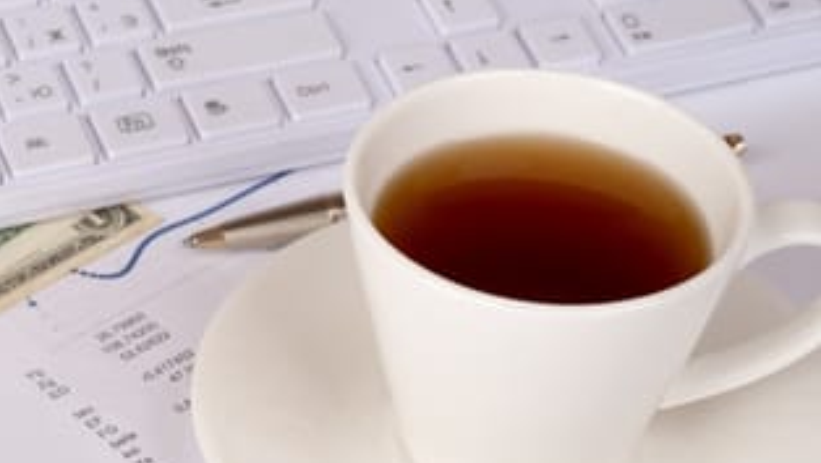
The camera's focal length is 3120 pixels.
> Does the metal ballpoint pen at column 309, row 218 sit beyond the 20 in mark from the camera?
Yes
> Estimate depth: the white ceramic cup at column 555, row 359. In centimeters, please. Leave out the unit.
60.9
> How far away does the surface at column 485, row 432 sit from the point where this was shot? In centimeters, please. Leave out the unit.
63.5
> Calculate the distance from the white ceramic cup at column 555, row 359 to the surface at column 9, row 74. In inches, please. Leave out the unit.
6.8
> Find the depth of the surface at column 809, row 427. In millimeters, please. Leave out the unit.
650
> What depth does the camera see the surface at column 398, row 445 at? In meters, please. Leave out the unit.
0.662
